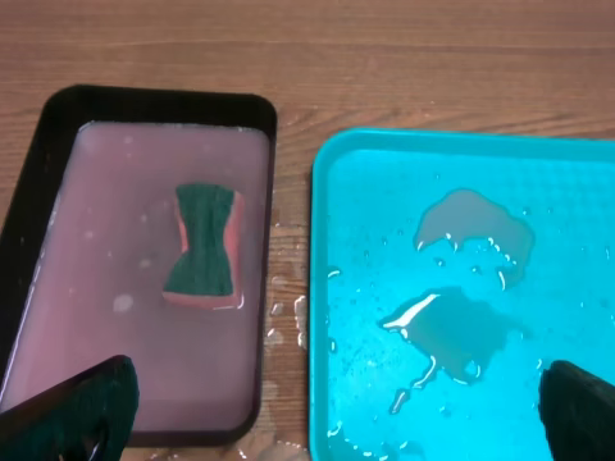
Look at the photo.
Query: Where along the depth axis is the teal sponge @ column 205, row 243, counting from the camera?
a: 86.7 cm
b: 52.0 cm
c: 31.2 cm
Result: c
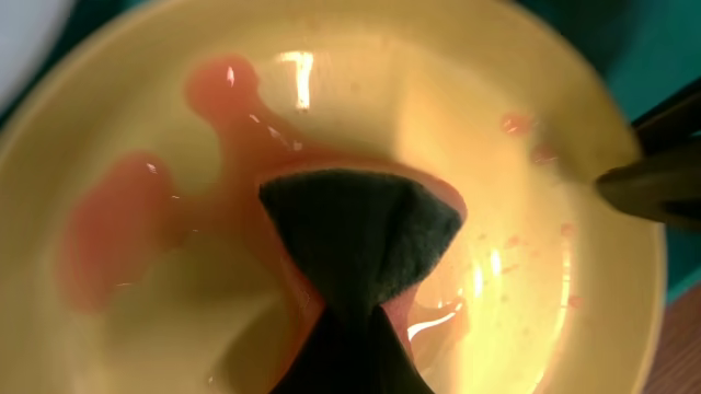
Query: Where along the depth axis is the dark teal sponge @ column 362, row 234, counting from the camera?
a: 9.8 cm
b: 5.9 cm
Result: a
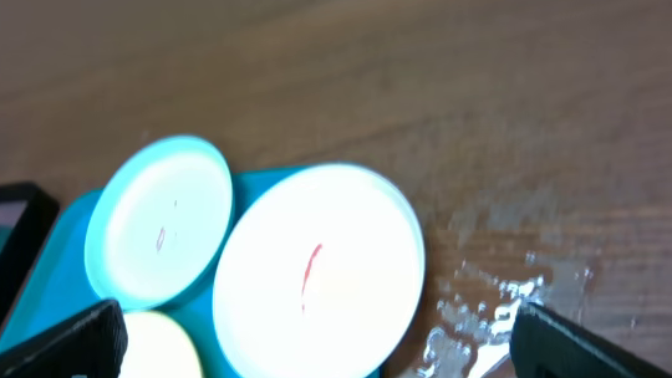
Query: Where along the depth axis is the white plate @ column 320, row 277, counting from the camera?
a: 15.2 cm
b: 22.5 cm
c: 10.3 cm
d: 33.2 cm
Result: d
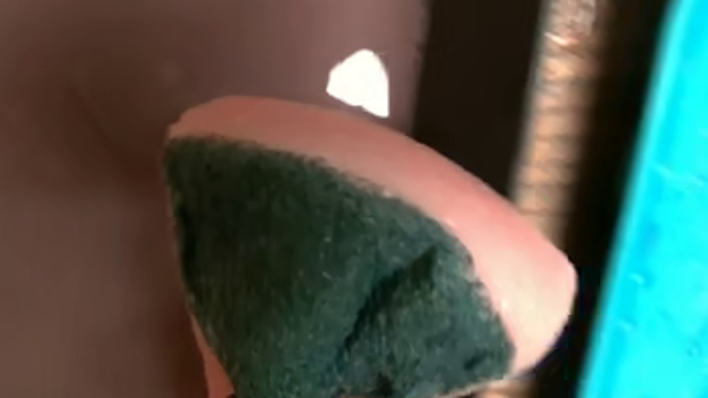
Query: Where along the depth axis is the sponge @ column 335, row 285, counting from the camera?
a: 5.2 cm
b: 8.2 cm
c: 12.9 cm
Result: b
